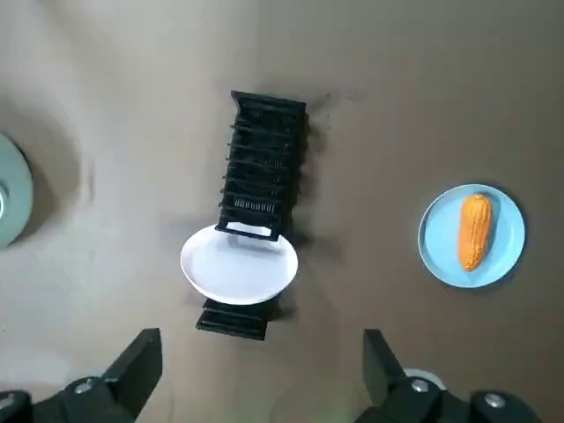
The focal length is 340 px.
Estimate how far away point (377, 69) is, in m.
0.59
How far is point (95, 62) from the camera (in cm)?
61.2
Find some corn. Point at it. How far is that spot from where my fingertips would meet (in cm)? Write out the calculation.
Where the fingertips would meet: pixel (264, 332), depth: about 15.6 cm
Corn: pixel (477, 207), depth: about 56.8 cm
Forward = object depth - fingertip depth = 56.8 - 15.6 = 41.2 cm
Right of the fingertips: about 33.3 cm
Down from the fingertips: about -6.4 cm
Total distance = sqrt(forward^2 + right^2 + down^2) = sqrt(41.2^2 + 33.3^2 + (-6.4)^2) = 53.4 cm
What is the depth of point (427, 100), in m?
0.59
